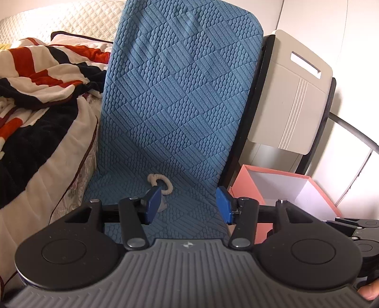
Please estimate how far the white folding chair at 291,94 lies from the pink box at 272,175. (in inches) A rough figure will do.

About 10 in apart.

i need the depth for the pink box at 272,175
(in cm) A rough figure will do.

Close to 50 cm.

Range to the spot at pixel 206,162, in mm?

I'd say 486 mm.

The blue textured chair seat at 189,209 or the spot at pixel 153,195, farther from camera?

That would be the blue textured chair seat at 189,209.

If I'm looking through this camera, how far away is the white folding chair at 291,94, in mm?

439 mm from the camera.

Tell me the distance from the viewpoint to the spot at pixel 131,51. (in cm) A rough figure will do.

About 35 cm from the camera.

